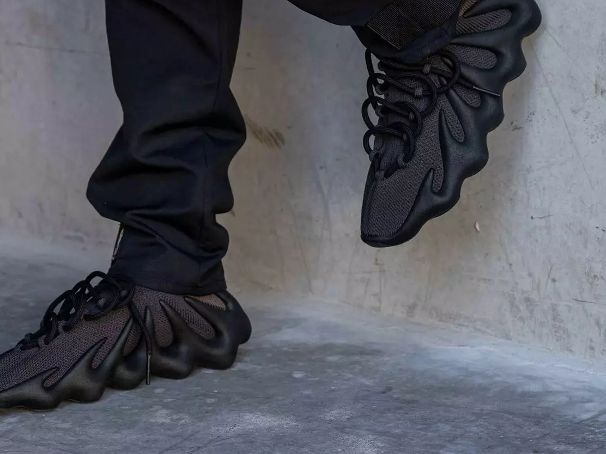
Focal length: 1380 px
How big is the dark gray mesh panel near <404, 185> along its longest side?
0.5 ft
